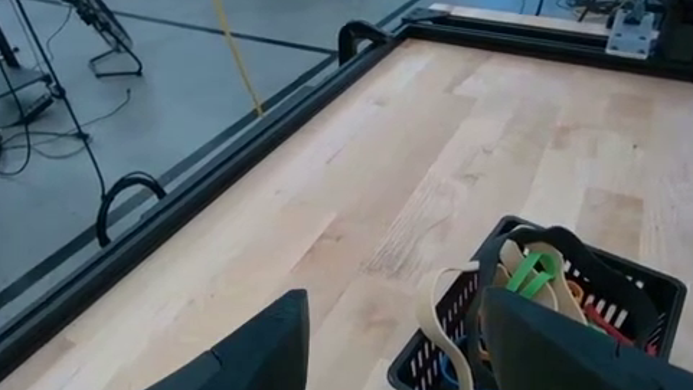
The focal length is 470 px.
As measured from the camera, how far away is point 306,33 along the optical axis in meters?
3.144

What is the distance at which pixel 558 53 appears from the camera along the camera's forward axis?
0.625 metres

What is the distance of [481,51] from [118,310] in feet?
1.844

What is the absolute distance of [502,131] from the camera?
0.493 meters

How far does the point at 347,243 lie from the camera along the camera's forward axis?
1.204ft

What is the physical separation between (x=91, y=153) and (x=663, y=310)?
2181 millimetres

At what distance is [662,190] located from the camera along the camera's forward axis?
40.6cm

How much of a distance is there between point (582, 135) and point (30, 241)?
1.779 m

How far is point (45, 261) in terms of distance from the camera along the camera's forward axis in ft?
5.047

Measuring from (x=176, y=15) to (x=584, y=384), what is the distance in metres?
3.925

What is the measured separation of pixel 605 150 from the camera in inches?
18.06

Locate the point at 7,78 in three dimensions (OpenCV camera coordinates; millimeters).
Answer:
(-1738, -597, 2419)

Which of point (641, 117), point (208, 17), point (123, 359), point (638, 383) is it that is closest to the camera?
point (638, 383)

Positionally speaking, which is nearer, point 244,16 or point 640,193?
point 640,193

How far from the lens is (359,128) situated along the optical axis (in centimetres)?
50.7

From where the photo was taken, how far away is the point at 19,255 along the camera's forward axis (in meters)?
1.570

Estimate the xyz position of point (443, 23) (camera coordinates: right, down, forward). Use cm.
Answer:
(14.7, -25.9, 72.1)

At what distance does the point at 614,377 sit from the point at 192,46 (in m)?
3.285

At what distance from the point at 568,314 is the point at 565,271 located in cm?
4.3

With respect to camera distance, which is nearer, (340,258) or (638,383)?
(638,383)

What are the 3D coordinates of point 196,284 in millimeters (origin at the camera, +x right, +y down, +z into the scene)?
(-109, 65, 338)

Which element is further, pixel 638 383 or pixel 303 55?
pixel 303 55

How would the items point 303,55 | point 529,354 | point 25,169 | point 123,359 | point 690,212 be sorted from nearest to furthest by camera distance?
point 529,354 < point 123,359 < point 690,212 < point 25,169 < point 303,55
